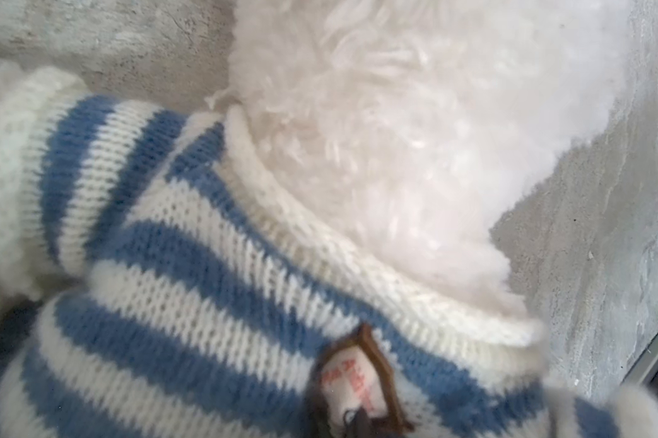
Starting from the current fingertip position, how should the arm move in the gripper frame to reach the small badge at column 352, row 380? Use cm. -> From the current fingertip position, the small badge at column 352, row 380 is reached by moving 0.4 cm right, 2.1 cm up and 0.4 cm back.
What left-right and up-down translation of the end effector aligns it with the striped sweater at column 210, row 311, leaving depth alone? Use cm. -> The alignment correction needed for the striped sweater at column 210, row 311 in the gripper's own frame is 2.2 cm left and 3.4 cm up.
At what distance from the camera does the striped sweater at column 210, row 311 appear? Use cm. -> From where the picture was taken, the striped sweater at column 210, row 311 is about 7.8 cm away.
